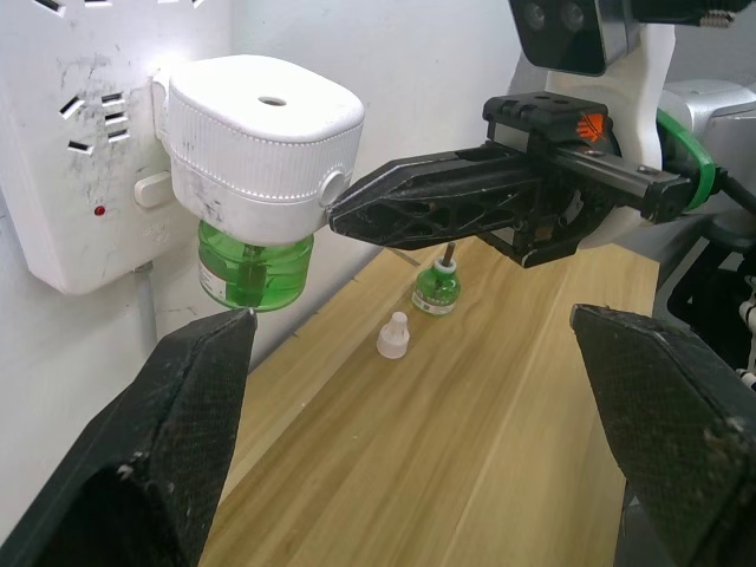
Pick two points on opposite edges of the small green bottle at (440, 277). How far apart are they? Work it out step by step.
True span ≈ 3.9 cm
Opposite edges: (422, 271), (460, 284)
Span in the image = √((460 − 422)² + (284 − 271)²) = 40 px
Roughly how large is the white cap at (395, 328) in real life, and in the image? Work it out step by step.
True span ≈ 4.2 cm
Opposite edges: (388, 358), (400, 312)
Span in the image = √((400 − 388)² + (358 − 312)²) = 48 px
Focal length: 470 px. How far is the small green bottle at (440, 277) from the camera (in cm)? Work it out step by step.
Depth = focal length × true span / span in the image = 470 × 3.9 / 40 = 45.8 cm
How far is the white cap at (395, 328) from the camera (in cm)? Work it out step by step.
Depth = focal length × true span / span in the image = 470 × 4.2 / 48 = 41.1 cm
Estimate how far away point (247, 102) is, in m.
0.135
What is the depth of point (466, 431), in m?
0.360
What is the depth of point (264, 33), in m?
0.231
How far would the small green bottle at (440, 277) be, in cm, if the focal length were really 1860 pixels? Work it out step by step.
Depth = focal length × true span / span in the image = 1860 × 3.9 / 40 = 181.3 cm
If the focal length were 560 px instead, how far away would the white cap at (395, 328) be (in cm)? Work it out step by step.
Depth = focal length × true span / span in the image = 560 × 4.2 / 48 = 49.0 cm
